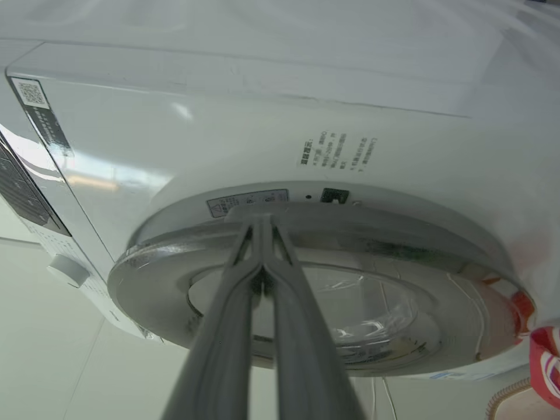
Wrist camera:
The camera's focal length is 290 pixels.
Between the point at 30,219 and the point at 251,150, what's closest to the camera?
Going with the point at 251,150.
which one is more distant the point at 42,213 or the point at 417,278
The more distant is the point at 42,213.
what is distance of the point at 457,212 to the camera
Approximately 23.8 cm.
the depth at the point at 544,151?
The depth is 19.3 cm.
